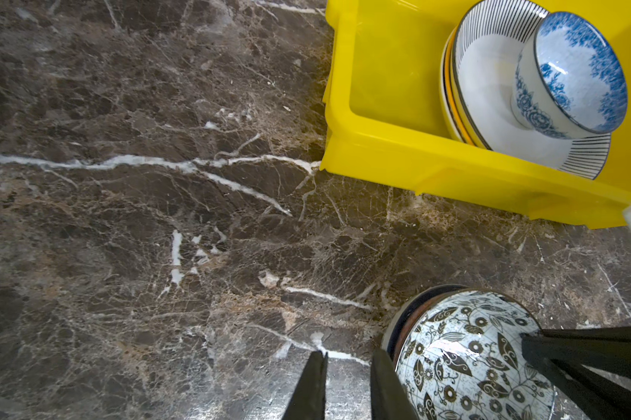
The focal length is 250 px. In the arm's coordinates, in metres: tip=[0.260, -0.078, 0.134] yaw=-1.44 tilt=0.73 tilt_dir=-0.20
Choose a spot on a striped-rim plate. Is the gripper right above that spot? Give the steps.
Striped-rim plate: pixel (489, 97)
Going straight down, the gripper lands at: (302, 321)
Offset right in the image: about 0.187 m
Offset up in the image: about 0.212 m
Image right, in the arm's axes = (cos(yaw), sin(yaw)) = (cos(-1.44), sin(-1.44)) = (0.130, -0.991)
Image up, in the arm's axes = (-sin(yaw), cos(yaw)) = (0.991, 0.130)
Move = offset right * image right + offset up * image up = 0.187 * (0.130, -0.991) + 0.212 * (0.991, 0.130) = (0.234, -0.158) m
Goal = tip + move = (0.260, -0.078) + (0.234, -0.158) = (0.494, -0.236) m
Length of the move = sqrt(0.234^2 + (-0.158)^2) = 0.282 m
Lined up (within 0.02 m)? 0.282 >= 0.02, so no
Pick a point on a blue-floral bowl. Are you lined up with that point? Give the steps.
Blue-floral bowl: pixel (574, 70)
Going straight down, the gripper lands at: (302, 321)
Offset right in the image: about 0.277 m
Offset up in the image: about 0.241 m
Image right, in the arm's axes = (cos(yaw), sin(yaw)) = (cos(-1.44), sin(-1.44)) = (0.130, -0.991)
Image up, in the arm's axes = (-sin(yaw), cos(yaw)) = (0.991, 0.130)
Move = offset right * image right + offset up * image up = 0.277 * (0.130, -0.991) + 0.241 * (0.991, 0.130) = (0.275, -0.243) m
Goal = tip + move = (0.260, -0.078) + (0.275, -0.243) = (0.535, -0.321) m
Length of the move = sqrt(0.275^2 + (-0.243)^2) = 0.367 m
Lined up (within 0.02 m)? 0.367 >= 0.02, so no
